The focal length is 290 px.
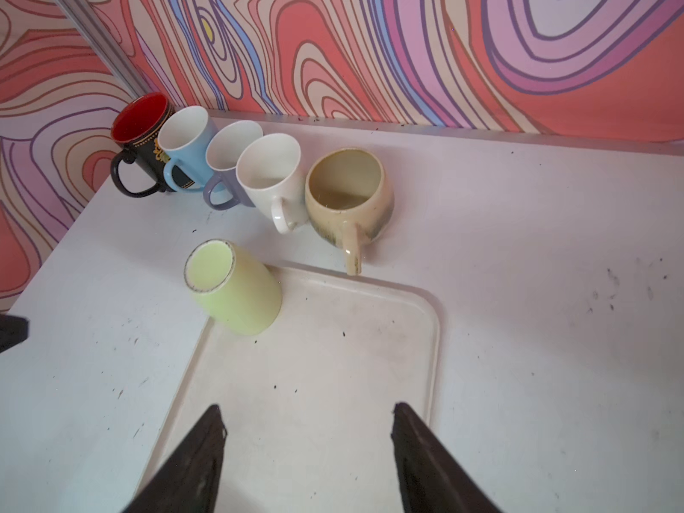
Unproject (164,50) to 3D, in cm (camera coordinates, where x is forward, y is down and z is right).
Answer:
(51.5, -37.7, -34.6)

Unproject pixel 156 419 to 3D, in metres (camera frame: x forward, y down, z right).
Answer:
(0.319, 0.185, -0.224)

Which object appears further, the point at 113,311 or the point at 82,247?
the point at 82,247

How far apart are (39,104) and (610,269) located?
87.5 cm

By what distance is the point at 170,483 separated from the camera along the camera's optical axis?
0.058 meters

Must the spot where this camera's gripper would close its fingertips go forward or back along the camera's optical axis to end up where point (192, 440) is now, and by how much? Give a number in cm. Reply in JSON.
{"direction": "back", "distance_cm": 2.2}

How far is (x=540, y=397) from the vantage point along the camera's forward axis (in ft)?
0.925

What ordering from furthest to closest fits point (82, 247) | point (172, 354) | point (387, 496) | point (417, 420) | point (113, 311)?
1. point (82, 247)
2. point (113, 311)
3. point (172, 354)
4. point (387, 496)
5. point (417, 420)

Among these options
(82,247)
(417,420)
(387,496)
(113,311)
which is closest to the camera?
(417,420)

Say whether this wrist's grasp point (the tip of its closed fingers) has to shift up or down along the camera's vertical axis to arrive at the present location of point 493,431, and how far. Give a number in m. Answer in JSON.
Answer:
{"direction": "down", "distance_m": 0.094}

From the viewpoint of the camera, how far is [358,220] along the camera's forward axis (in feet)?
0.988

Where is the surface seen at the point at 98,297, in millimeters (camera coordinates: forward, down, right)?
(410, 61, -390)

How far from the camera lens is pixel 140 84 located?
597 millimetres

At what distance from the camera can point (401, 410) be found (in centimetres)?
9.3

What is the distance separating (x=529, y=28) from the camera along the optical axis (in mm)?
341

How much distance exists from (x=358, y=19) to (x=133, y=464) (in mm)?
582

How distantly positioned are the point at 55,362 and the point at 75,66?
526 mm

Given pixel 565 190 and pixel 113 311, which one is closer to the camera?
pixel 565 190

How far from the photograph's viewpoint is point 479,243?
35.2 centimetres

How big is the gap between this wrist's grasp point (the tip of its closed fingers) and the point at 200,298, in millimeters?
210

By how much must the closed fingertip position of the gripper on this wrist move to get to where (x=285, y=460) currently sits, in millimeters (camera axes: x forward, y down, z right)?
(188, 140, -43)

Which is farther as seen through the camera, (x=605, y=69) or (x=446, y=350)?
(x=605, y=69)

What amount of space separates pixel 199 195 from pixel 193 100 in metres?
0.279

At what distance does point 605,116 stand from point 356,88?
12.19 inches

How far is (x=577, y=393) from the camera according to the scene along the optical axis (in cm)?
28.0

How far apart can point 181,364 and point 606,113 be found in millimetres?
589

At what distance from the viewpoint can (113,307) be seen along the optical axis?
15.65 inches
